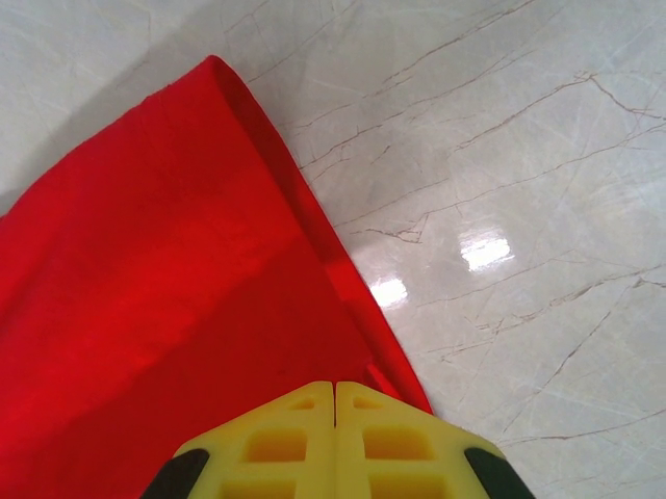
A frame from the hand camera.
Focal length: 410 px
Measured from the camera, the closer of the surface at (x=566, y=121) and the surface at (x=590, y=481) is the surface at (x=566, y=121).
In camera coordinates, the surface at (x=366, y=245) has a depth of 13 centimetres.
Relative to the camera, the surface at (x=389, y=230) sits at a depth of 13 centimetres.
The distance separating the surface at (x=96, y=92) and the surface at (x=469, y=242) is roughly 12 centimetres.
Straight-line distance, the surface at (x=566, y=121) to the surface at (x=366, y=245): 7 centimetres.
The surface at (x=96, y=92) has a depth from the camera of 11 centimetres.
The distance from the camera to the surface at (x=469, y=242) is 13 centimetres.
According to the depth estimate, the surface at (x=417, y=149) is 12 centimetres from the camera.
